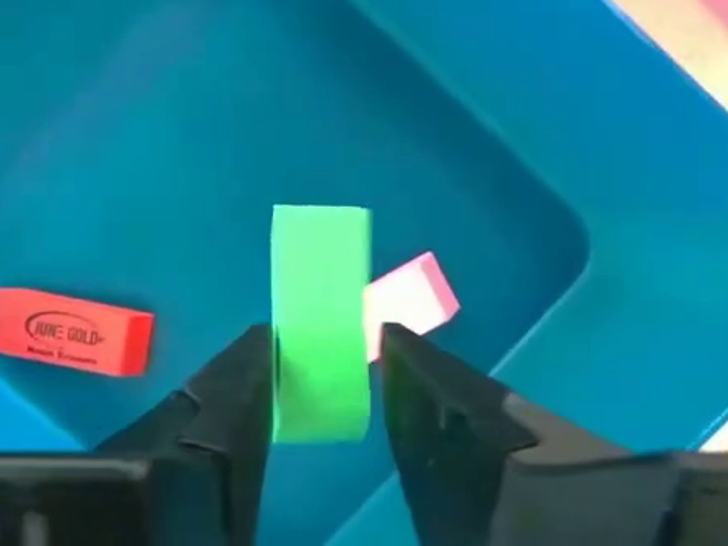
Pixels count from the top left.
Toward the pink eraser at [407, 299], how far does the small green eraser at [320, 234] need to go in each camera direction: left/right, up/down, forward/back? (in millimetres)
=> 30 right; 17 down; 60 forward
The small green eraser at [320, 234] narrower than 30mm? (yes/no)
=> yes
